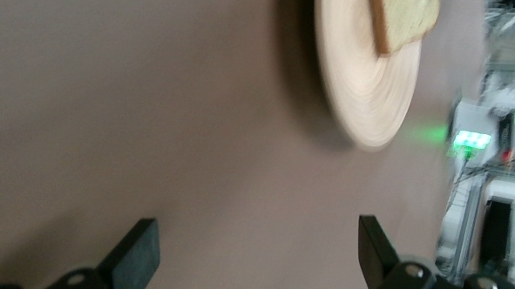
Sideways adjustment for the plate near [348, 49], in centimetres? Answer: right by 8.2 cm
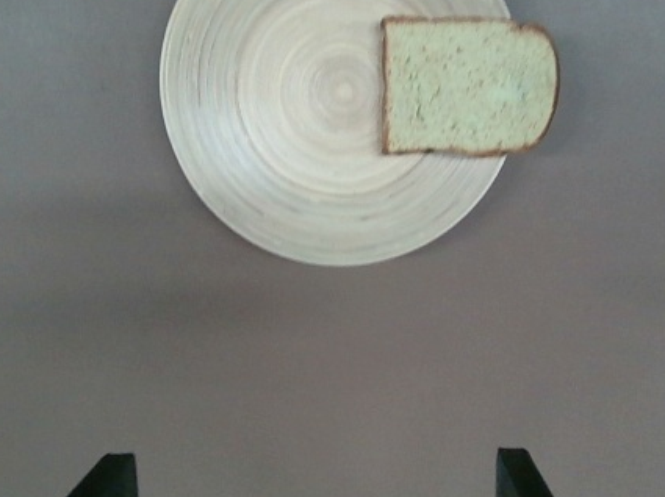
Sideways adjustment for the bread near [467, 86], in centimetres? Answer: right by 9.8 cm
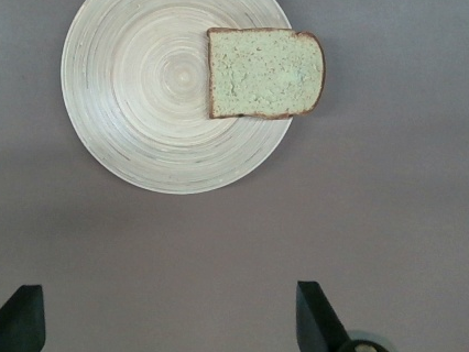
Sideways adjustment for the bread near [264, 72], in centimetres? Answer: right by 9.0 cm
